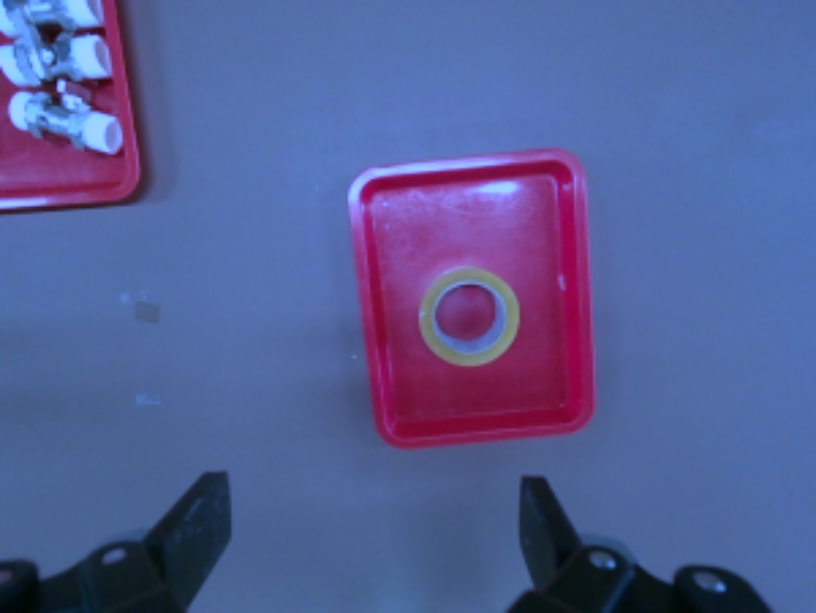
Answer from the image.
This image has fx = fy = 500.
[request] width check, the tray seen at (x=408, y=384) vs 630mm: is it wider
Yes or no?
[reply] no
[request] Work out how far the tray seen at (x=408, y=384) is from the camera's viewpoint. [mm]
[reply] 613
